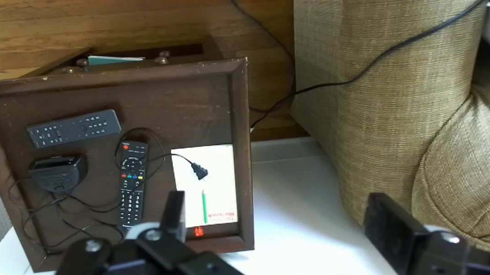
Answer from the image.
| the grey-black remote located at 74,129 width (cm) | 4.4 |
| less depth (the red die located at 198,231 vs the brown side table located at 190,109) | brown side table |
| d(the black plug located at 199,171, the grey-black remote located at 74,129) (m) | 0.250 |
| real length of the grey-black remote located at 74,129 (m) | 0.172 |
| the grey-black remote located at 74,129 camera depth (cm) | 62.0 |
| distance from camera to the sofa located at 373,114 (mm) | 644 |
